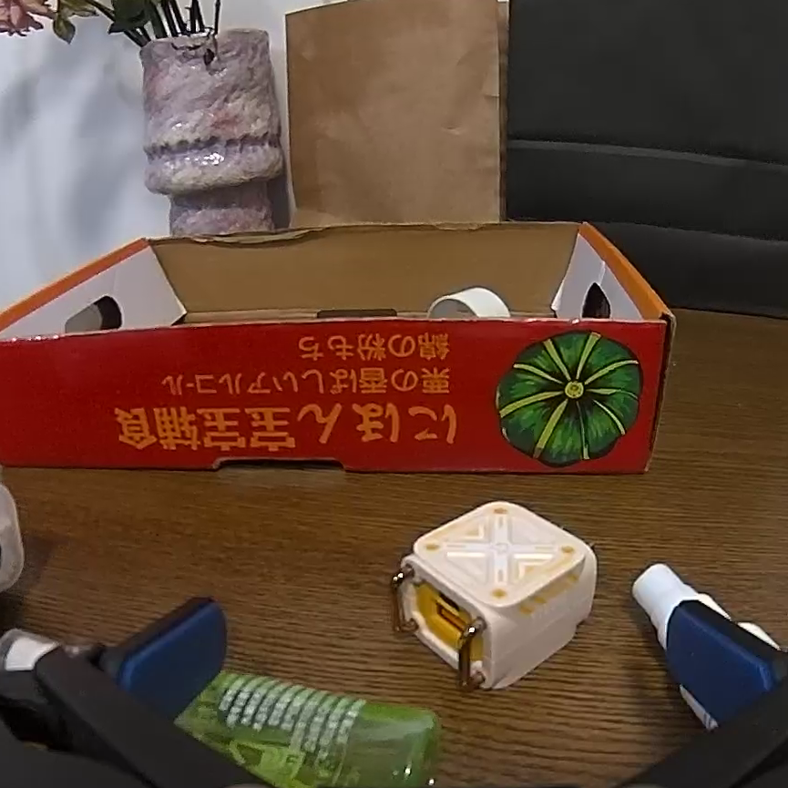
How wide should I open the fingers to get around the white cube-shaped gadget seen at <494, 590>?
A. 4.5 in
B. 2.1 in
B
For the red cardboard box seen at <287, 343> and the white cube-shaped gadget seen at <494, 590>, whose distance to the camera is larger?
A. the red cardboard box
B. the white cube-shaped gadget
A
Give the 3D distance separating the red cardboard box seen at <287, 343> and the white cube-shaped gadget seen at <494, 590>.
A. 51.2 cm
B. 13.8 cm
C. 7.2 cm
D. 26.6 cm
B
